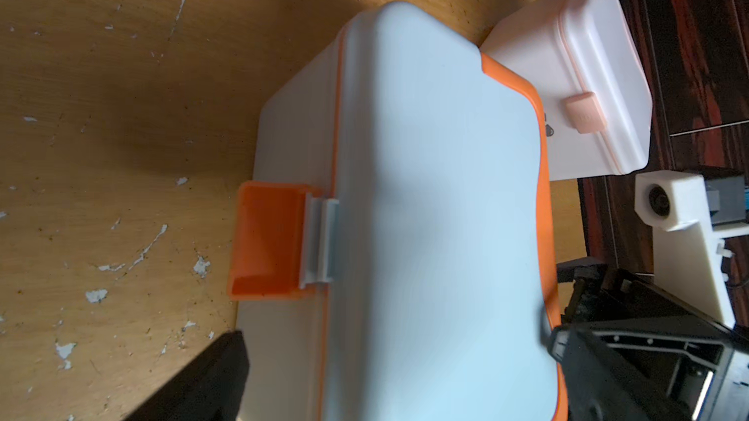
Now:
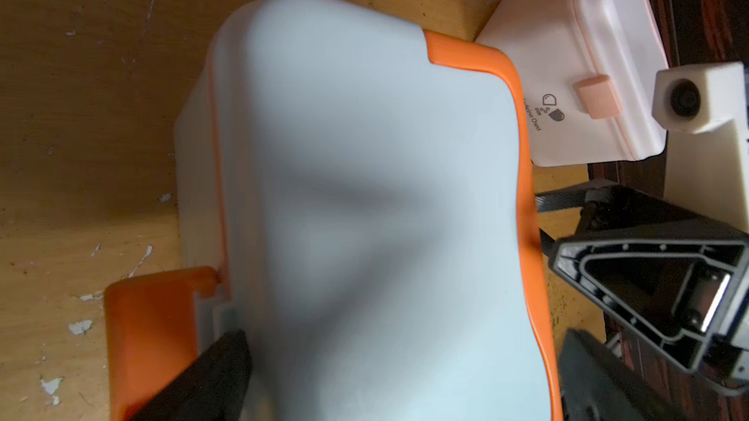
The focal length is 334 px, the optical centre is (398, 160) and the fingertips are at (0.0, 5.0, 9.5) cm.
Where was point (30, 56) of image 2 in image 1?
[73, 44]
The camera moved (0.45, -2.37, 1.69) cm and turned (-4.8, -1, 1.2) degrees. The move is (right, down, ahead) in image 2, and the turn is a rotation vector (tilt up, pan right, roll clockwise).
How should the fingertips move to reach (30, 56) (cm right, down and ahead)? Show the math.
In image 1: (73, 44)
Lens distortion: small
Without the rotation = (73, 44) rotated by (4.8, 1, -1.2) degrees = (71, 21)
Disparity in x = 71 - 30 = 41 px
Pixels from centre = 71 - 398 = -327 px
Depth = (focal length · move right - pixels from centre · move ahead) / disparity = (334 · 0.45 - (-327) · 1.69) / 41 = (150.3 - (-552.63)) / 41 = 702.93 / 41 = 17.1 cm
Right of the camera ≈ -18.9 cm
Down from the camera ≈ -5.0 cm
From the fingertips = (right, down, depth) - fingertips = (-18.9, -5.0, 17.1) - (0.0, 5.0, 9.5) = (-18.9, -10.0, 7.6) cm
Between the fingers? no
